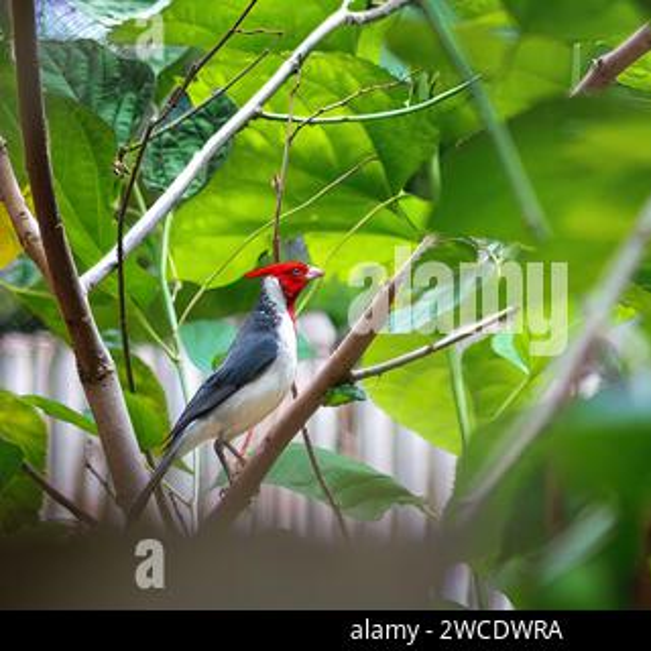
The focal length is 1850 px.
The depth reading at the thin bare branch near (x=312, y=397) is 97.6 cm.
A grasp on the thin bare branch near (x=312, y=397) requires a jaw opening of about 1.1 cm.
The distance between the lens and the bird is 100.4 cm.
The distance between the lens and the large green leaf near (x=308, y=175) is 108.4 cm.
